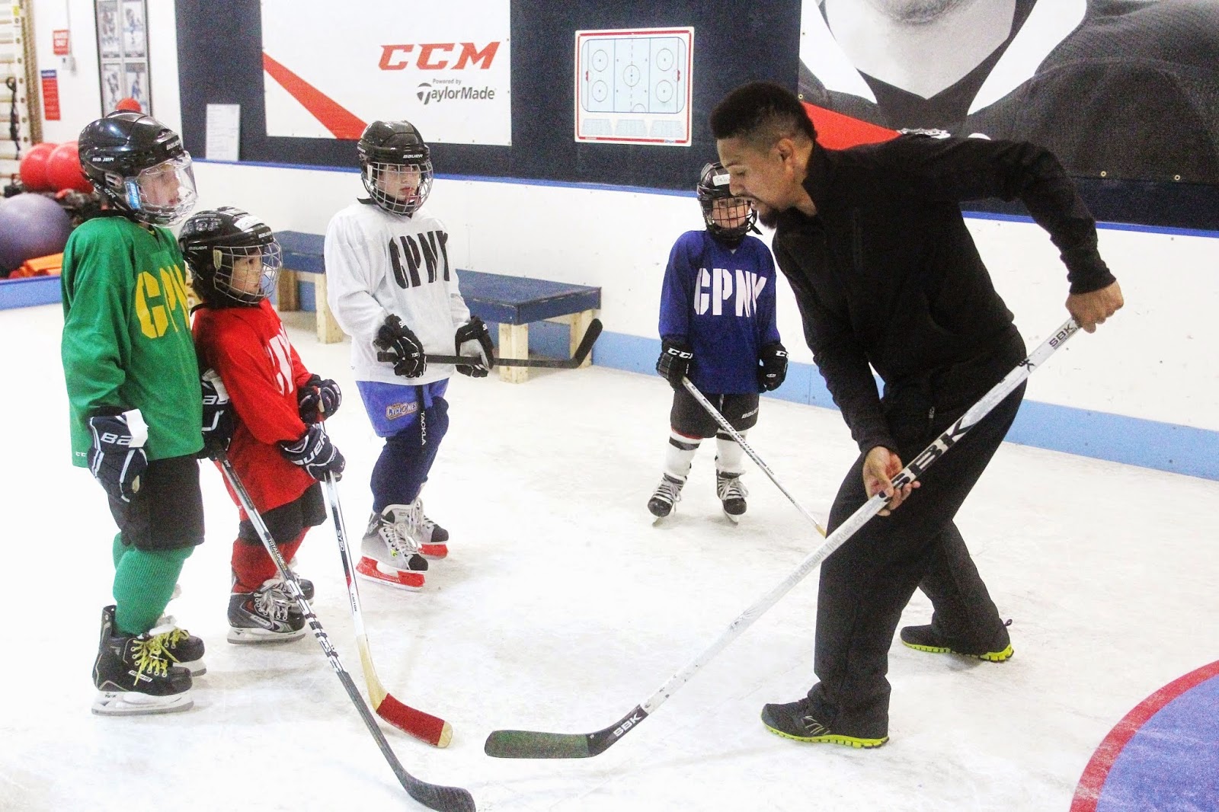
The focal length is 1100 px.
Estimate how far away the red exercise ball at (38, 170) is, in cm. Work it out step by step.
Edges: (40, 143), (40, 192)
True size ≈ 32.8 cm
Size in the image = 192 - 143 = 49 px
Distance = focal length · true size / size in the image = 1100 · 32.8 / 49 = 736.3 cm
